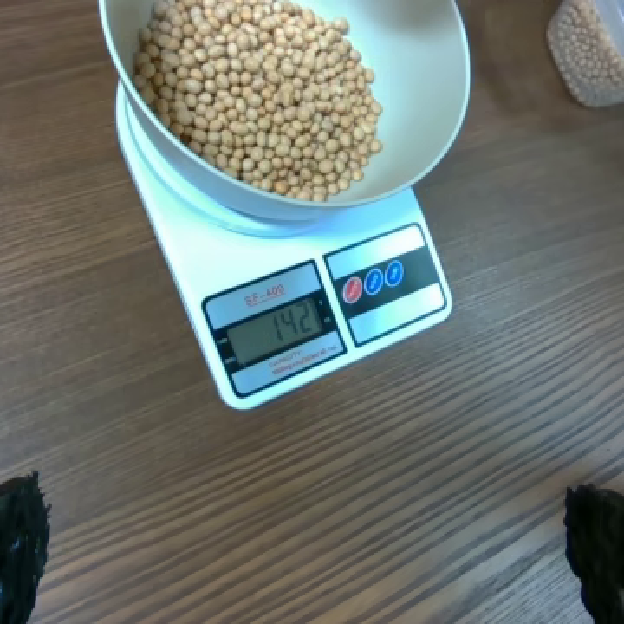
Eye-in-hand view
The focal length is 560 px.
- The scale seen at (316, 325): nearer than 50 cm to the end effector's fingertips? Yes or no?
= yes
- The bowl seen at (444, 108): nearer than 29 cm to the end effector's fingertips? Yes or no?
= yes
